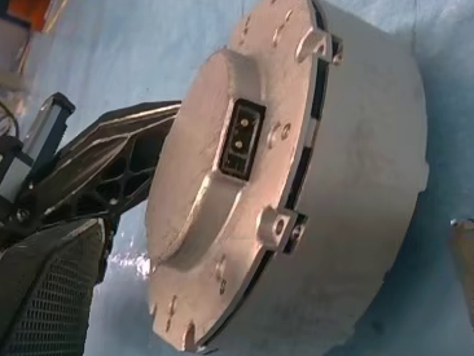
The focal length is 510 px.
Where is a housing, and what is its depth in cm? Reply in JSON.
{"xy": [352, 203], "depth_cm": 9.4}
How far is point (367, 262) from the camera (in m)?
0.096
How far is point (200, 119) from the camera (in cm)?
12.6
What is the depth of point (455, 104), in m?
0.121
